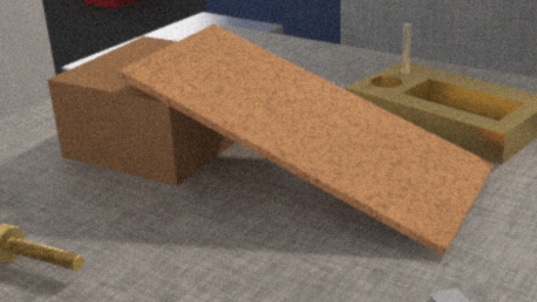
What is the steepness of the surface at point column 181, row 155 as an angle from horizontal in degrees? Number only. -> 90
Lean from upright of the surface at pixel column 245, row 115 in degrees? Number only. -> 72
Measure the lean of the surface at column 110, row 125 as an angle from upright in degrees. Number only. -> 0
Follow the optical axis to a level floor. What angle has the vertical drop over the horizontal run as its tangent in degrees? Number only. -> 27
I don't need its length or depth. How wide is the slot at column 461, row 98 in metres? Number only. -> 0.037
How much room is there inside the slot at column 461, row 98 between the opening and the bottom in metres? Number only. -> 0.016
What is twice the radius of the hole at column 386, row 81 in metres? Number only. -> 0.024
